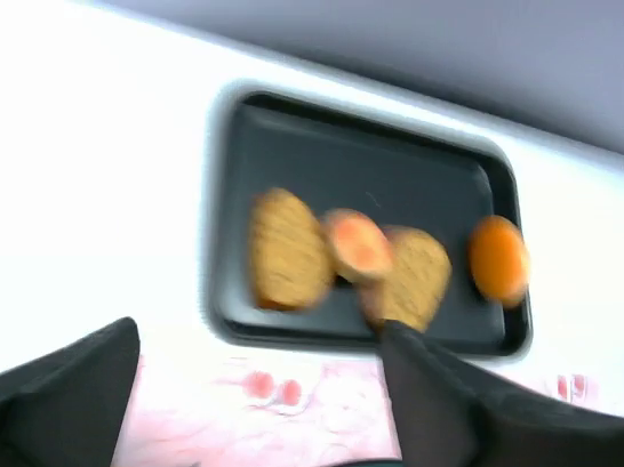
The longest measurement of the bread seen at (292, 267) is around 10 cm.
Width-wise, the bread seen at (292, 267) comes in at 7 cm.
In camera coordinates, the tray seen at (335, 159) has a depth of 45 cm.
